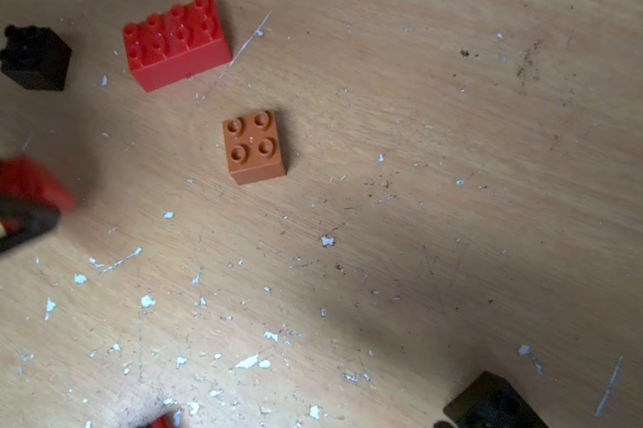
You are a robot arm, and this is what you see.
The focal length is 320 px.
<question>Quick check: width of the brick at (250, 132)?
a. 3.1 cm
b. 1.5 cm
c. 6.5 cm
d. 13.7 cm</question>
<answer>a.</answer>
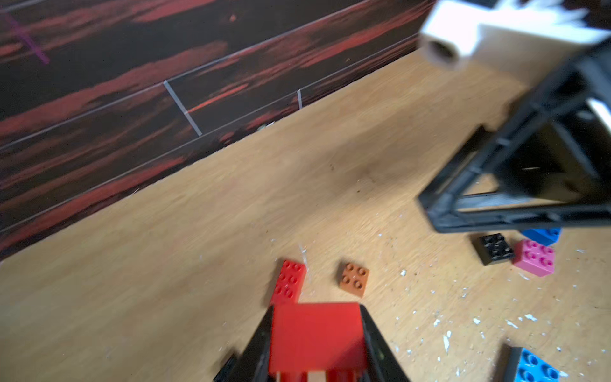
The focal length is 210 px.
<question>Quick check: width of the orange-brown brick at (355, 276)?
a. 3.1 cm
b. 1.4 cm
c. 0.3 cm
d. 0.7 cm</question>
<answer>a.</answer>
